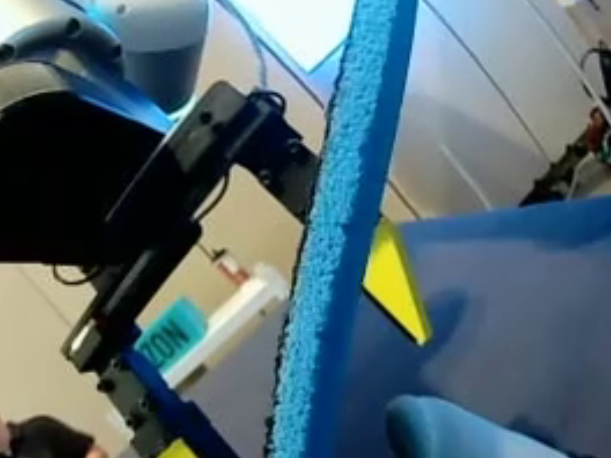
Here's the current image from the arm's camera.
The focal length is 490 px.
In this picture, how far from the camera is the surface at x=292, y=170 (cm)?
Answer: 17.1 cm.
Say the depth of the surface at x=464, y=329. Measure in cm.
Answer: 36.0 cm.
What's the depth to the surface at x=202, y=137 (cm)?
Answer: 16.8 cm.
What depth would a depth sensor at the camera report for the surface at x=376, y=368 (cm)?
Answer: 41.4 cm.
